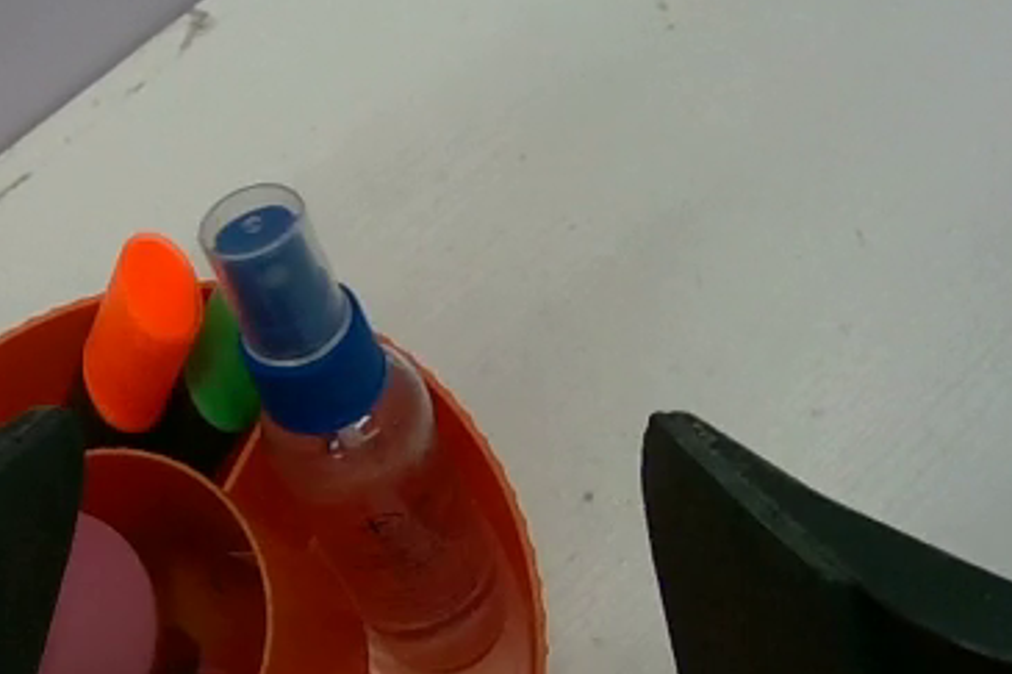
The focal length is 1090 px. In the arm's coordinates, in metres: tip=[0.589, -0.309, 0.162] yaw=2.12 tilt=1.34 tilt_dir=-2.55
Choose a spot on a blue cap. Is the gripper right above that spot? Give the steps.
Blue cap: at (320, 375)
Where the gripper would land: (409, 521)
Error right in the image ~ -0.010 m
Error up in the image ~ 0.017 m
Image right, in the arm's axes = (cos(yaw), sin(yaw)) = (cos(2.12), sin(2.12)) = (-0.522, 0.853)
Image up, in the arm's axes = (-sin(yaw), cos(yaw)) = (-0.853, -0.522)
Move = error right * image right + error up * image up = -0.010 * (-0.522, 0.853) + 0.017 * (-0.853, -0.522) = (-0.009, -0.017) m
Goal = tip + move = (0.589, -0.309) + (-0.009, -0.017) = (0.580, -0.326) m
Distance to move = sqrt((-0.009)**2 + (-0.017)**2) = 0.019 m
Lined up (within 0.02 m)? 0.019 < 0.02, so yes
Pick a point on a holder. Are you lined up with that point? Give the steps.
Holder: at (522, 592)
Where the gripper would land: (409, 521)
Error right in the image ~ 0.018 m
Error up in the image ~ -0.007 m
Image right, in the arm's axes = (cos(yaw), sin(yaw)) = (cos(2.12), sin(2.12)) = (-0.522, 0.853)
Image up, in the arm's axes = (-sin(yaw), cos(yaw)) = (-0.853, -0.522)
Move = error right * image right + error up * image up = 0.018 * (-0.522, 0.853) + (-0.007) * (-0.853, -0.522) = (-0.003, 0.019) m
Goal = tip + move = (0.589, -0.309) + (-0.003, 0.019) = (0.586, -0.290) m
Distance to move = sqrt((-0.003)**2 + 0.019**2) = 0.019 m
Lined up (within 0.02 m)? 0.019 < 0.02, so yes
